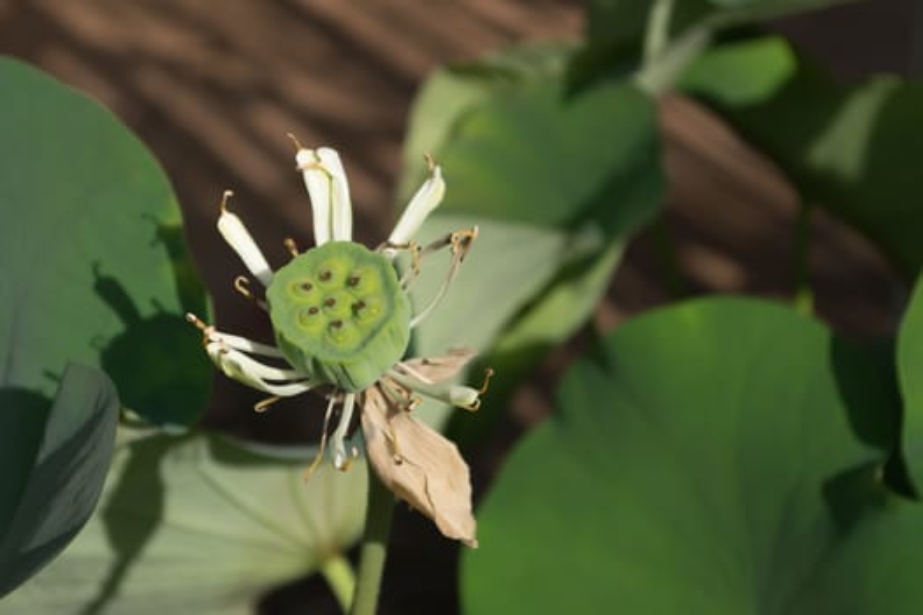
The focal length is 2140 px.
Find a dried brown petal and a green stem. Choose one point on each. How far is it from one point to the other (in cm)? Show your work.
Dried brown petal: at (419, 466), depth ≈ 47.4 cm
Green stem: at (802, 260), depth ≈ 88.0 cm
Difference across the image ≈ 15.9 cm
Depth difference = 88.0 − 47.4 = 40.6 cm
Straight-line distance = √(difference across the image² + depth difference²) = √(15.9² + 40.6²) = 43.6 cm
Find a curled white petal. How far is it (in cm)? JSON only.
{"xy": [257, 371], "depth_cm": 46.9}
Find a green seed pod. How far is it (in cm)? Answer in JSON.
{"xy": [340, 313], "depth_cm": 46.6}
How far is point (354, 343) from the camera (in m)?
0.47
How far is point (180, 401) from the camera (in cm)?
58.2
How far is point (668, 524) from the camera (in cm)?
64.4
